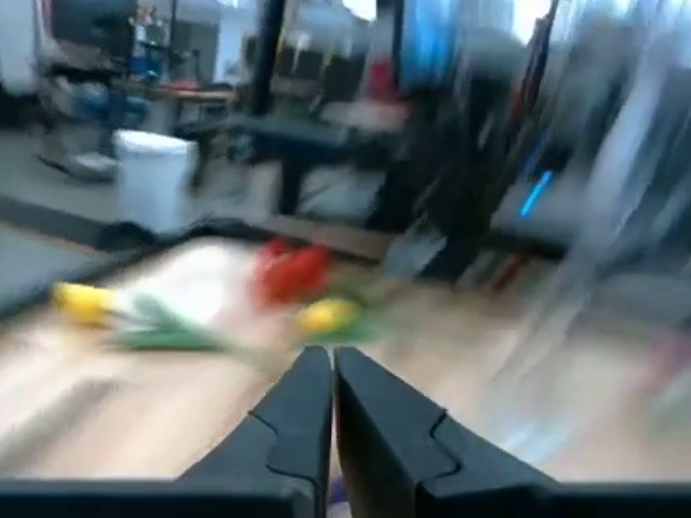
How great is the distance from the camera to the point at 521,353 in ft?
2.019

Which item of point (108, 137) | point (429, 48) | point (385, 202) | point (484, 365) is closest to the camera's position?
point (484, 365)

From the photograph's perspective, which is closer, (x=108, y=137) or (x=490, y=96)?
(x=490, y=96)

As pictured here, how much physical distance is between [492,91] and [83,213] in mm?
3363

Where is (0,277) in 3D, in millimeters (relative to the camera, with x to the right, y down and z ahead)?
(-1618, 87, 2327)

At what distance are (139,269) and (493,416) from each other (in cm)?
42.2

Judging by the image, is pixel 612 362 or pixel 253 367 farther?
pixel 612 362

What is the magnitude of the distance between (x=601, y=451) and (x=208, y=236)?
56.7cm

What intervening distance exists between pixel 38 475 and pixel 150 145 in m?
3.088

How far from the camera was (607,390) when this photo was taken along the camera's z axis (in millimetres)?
568

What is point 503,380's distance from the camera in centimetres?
54.4

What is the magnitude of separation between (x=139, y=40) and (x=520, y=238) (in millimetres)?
4235

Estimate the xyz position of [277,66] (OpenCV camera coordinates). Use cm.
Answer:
(-15.1, -42.0, 117.3)

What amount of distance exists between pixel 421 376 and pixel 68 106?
4.832 m

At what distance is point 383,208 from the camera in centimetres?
116.8

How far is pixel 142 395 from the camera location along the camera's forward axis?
391 millimetres

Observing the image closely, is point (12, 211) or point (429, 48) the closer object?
point (429, 48)

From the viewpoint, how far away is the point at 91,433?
339 millimetres

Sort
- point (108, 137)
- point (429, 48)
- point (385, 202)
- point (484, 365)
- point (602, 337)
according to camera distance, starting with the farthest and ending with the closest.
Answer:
point (108, 137)
point (385, 202)
point (429, 48)
point (602, 337)
point (484, 365)

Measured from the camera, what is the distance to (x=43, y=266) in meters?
2.546

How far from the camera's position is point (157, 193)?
127.18 inches

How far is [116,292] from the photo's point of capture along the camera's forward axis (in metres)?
0.549

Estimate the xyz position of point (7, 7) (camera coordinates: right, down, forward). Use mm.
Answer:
(-2786, -2081, 4139)
